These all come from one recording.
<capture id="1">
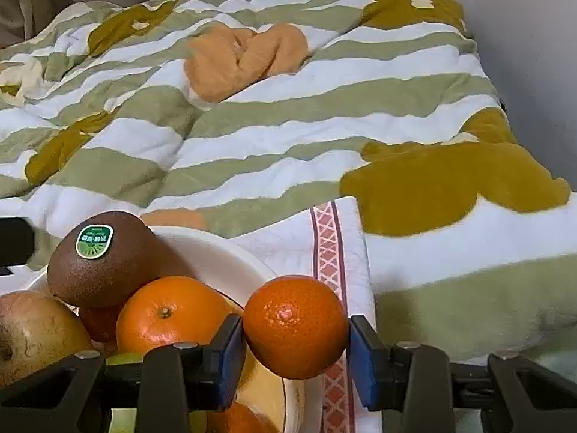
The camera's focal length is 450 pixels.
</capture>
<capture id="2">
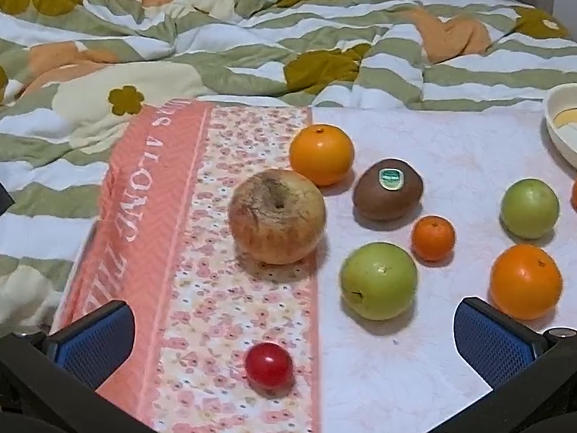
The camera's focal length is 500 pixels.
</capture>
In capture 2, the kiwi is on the right.
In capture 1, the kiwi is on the left.
